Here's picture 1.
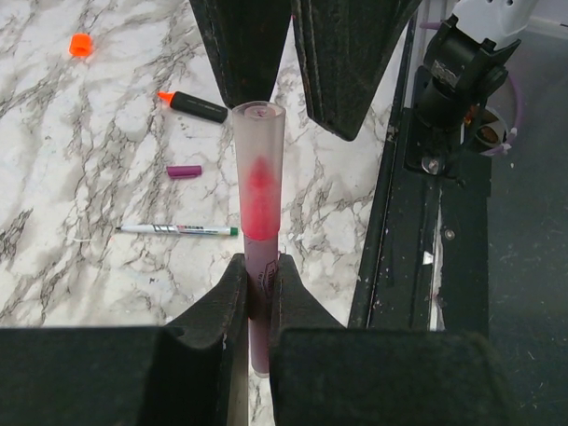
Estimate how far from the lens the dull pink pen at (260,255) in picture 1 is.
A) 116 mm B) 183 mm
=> A) 116 mm
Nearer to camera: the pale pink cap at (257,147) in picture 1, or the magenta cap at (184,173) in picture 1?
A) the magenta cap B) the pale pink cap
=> B) the pale pink cap
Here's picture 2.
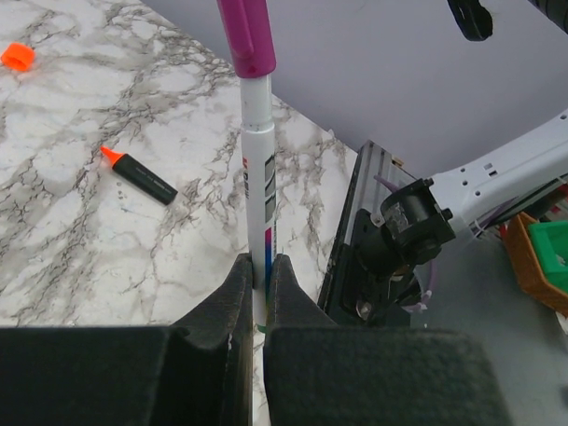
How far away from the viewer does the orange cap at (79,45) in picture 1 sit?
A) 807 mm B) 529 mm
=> B) 529 mm
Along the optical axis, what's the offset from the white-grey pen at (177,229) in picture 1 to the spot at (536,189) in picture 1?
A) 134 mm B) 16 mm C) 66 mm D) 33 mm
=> C) 66 mm
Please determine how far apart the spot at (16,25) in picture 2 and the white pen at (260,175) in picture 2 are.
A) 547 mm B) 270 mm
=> A) 547 mm
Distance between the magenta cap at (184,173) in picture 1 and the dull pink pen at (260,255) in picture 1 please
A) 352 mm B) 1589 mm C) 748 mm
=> A) 352 mm
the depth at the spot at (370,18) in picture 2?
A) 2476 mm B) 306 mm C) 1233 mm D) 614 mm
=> D) 614 mm
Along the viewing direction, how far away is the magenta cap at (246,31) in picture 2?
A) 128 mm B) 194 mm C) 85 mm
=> C) 85 mm
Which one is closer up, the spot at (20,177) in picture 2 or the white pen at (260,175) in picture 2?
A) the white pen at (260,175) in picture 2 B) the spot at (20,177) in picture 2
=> A) the white pen at (260,175) in picture 2
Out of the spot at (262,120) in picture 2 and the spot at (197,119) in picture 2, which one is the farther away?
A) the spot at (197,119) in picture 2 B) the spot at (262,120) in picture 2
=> A) the spot at (197,119) in picture 2
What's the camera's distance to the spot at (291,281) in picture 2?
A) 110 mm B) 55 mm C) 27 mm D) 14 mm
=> A) 110 mm
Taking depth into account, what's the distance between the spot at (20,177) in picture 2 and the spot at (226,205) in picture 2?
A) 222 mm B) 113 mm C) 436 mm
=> A) 222 mm
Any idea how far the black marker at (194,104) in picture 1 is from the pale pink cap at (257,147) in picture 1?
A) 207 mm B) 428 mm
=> B) 428 mm
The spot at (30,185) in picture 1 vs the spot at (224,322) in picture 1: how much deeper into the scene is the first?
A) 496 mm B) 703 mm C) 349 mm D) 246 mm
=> C) 349 mm
